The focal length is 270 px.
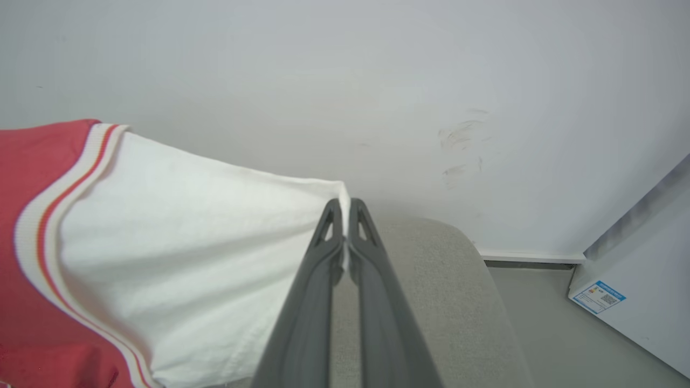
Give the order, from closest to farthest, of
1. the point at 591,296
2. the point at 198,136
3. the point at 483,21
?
the point at 483,21 < the point at 198,136 < the point at 591,296

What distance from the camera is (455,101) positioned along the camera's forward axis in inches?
18.79

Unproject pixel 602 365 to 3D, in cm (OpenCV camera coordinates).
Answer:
(66.3, 44.5, 62.6)

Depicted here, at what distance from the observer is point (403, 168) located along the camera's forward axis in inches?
22.81

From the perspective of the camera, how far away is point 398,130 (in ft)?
1.70

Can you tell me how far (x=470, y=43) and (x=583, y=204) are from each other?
21.36 inches

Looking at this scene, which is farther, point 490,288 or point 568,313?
point 568,313

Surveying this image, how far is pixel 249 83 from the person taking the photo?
18.14 inches

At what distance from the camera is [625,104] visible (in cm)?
47.4

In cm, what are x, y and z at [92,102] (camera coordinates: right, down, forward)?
(-48.4, -17.2, 48.5)

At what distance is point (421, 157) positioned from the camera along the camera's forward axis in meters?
0.56

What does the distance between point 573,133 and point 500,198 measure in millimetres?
199

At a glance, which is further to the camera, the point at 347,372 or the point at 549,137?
the point at 549,137

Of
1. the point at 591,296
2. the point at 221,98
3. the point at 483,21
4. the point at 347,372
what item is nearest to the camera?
the point at 347,372

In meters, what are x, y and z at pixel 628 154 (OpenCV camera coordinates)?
(0.627, -0.082, 0.547)

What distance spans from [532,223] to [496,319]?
0.45 m

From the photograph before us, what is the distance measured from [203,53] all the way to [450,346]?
0.57m

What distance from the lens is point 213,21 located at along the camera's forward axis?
0.40 m

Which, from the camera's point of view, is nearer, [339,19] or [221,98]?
[339,19]

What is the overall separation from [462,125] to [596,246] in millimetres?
649

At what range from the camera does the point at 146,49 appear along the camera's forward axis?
0.42 m

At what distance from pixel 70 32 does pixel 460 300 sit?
0.75 metres

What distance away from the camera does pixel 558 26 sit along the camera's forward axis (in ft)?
1.29
